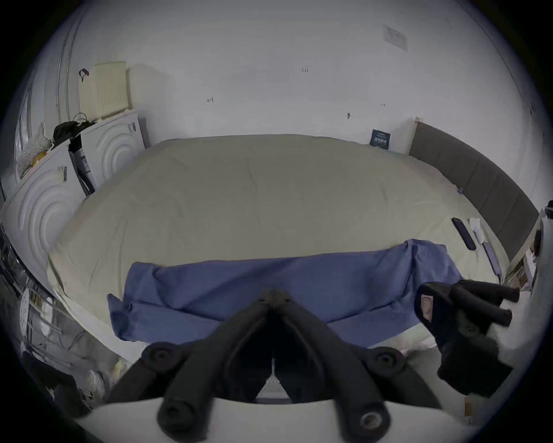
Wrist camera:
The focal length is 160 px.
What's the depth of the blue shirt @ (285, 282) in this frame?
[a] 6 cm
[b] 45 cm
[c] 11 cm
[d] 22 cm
d
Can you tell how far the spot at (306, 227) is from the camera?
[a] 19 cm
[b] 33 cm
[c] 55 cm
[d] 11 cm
b
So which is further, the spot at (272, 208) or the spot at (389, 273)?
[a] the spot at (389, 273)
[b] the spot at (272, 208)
b
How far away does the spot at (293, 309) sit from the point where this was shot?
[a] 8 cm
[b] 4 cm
a
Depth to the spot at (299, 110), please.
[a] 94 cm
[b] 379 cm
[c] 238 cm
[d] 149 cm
a
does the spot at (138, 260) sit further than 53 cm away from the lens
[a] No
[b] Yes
a
